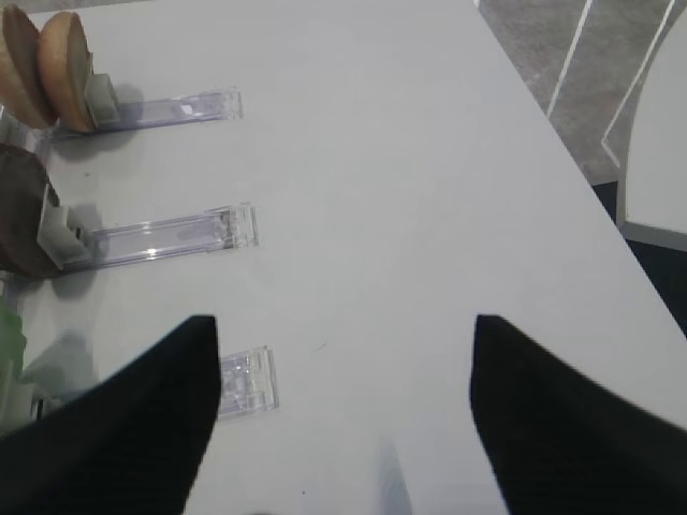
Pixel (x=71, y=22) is 4 in above the table.
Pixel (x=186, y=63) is 0 in above the table.
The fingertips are 8 in off the table.
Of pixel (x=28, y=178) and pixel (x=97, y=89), pixel (x=28, y=178) is higher.
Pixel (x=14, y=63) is 4 in above the table.
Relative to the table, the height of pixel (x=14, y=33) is 4 in.
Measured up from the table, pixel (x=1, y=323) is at 3 in.
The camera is 13 in above the table.
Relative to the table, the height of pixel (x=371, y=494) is 0 in.
